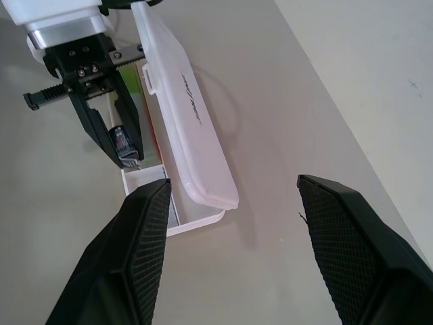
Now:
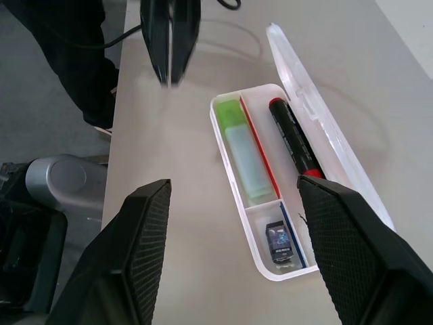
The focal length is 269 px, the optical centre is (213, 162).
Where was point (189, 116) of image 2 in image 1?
hidden
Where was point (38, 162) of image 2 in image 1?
out of view
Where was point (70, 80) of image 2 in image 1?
out of view
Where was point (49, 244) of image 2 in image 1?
out of view
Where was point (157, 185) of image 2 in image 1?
on the gripper
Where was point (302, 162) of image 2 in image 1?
hidden
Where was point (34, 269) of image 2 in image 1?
out of view
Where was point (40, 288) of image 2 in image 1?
out of view
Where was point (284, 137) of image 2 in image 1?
hidden
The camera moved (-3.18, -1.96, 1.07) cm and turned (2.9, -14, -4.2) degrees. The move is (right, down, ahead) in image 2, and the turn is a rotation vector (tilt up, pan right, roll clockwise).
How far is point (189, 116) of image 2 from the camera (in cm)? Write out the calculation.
Same point in image 1: hidden, so can't triangulate
Depth by eye ~ 33.2 cm
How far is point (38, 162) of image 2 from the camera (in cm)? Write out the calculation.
Same point in image 1: out of view, so can't triangulate
Depth by eye ~ 38.9 cm
